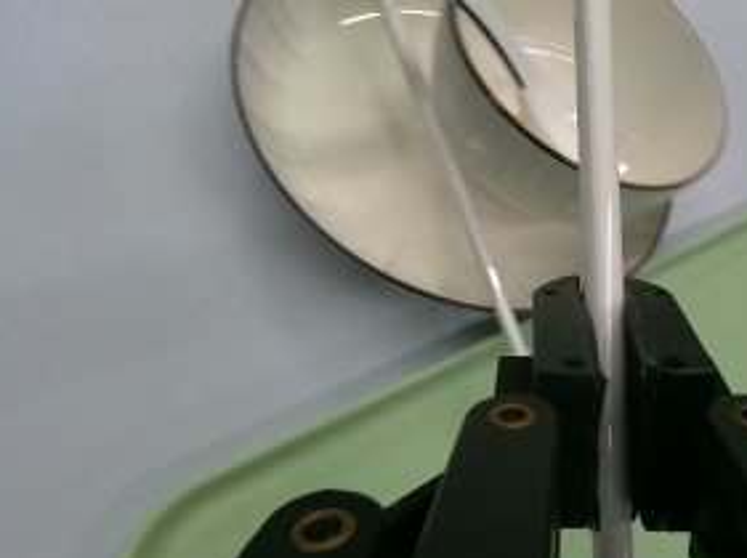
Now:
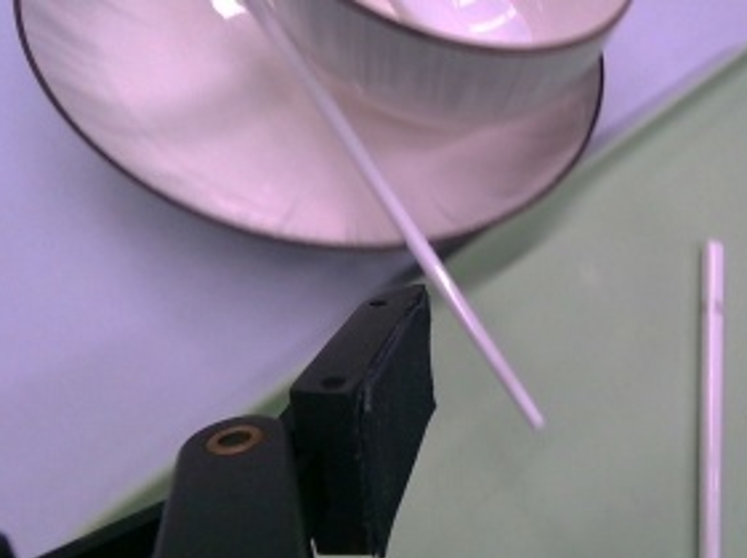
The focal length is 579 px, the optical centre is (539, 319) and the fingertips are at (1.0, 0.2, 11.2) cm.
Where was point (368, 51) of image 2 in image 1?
[509, 155]
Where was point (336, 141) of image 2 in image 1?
[452, 206]
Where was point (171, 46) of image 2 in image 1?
[331, 93]
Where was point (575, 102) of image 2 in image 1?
[645, 219]
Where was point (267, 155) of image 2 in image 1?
[386, 201]
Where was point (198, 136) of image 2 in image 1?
[337, 173]
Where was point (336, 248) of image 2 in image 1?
[428, 295]
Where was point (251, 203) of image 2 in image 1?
[370, 241]
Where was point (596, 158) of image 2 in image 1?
[651, 265]
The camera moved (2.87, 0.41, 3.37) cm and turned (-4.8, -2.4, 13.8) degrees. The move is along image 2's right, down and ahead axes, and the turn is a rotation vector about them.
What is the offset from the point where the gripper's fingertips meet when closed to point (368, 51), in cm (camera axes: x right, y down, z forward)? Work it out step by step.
Same point in image 1: (509, 155)
Lens distortion: small
With the camera's turn undone = (509, 155) rotated by (4.8, 2.4, -13.8) degrees = (487, 112)
Shift in x = 487 - 368 = 119 px
Pixels from centre = 487 - 539 = -52 px
Depth = (focal length * move right - pixels from centre * move ahead) / shift = (579 * 2.87 - (-52) * 3.37) / 119 = (1661.73 - (-175.24)) / 119 = 1836.97 / 119 = 15.4 cm
Right of the camera = (x - centre x) * depth / focal length = (368 - 539) * 15.4 / 579 = -4.5 cm
Down from the camera = (y - centre y) * depth / focal length = (51 - 319) * 15.4 / 579 = -7.1 cm
Offset = (right, down, depth) - fingertips = (-4.5, -7.1, 15.4) - (1.0, 0.2, 11.2) = (-5.5, -7.3, 4.2) cm
Between the fingers? no
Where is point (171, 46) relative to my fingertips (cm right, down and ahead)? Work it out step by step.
Same point in image 1: (331, 93)
Lens distortion: small
With the camera's turn undone = (331, 93) rotated by (4.8, 2.4, -13.8) degrees = (297, 95)
Shift in x = 297 - 171 = 126 px
Pixels from centre = 297 - 539 = -242 px
Depth = (focal length * move right - pixels from centre * move ahead) / shift = (579 * 2.87 - (-242) * 3.37) / 126 = (1661.73 - (-815.54)) / 126 = 2477.27 / 126 = 19.7 cm
Right of the camera ≈ -12.7 cm
Down from the camera ≈ -9.4 cm
Offset = (right, down, depth) - fingertips = (-12.7, -9.4, 19.7) - (1.0, 0.2, 11.2) = (-13.7, -9.6, 8.5) cm
Between the fingers? no
